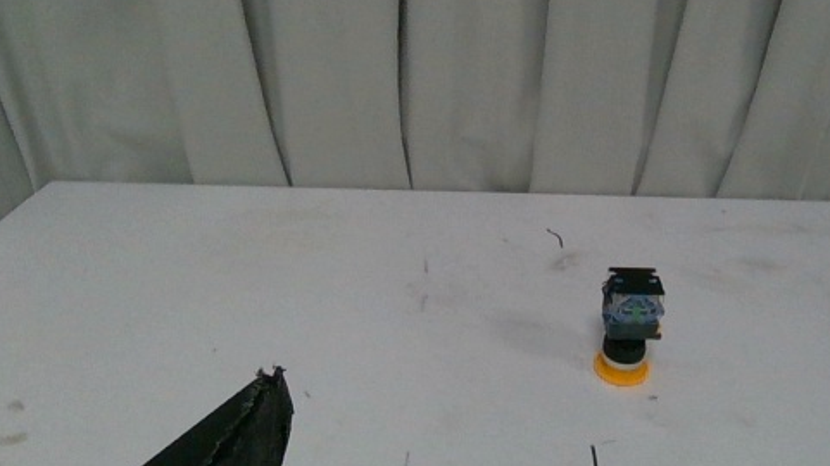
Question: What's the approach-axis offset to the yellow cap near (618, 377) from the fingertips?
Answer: About 0.282 m

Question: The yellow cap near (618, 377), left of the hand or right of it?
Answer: Right

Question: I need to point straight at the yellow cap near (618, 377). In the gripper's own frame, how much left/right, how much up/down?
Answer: 0.074 m right, 0.249 m down

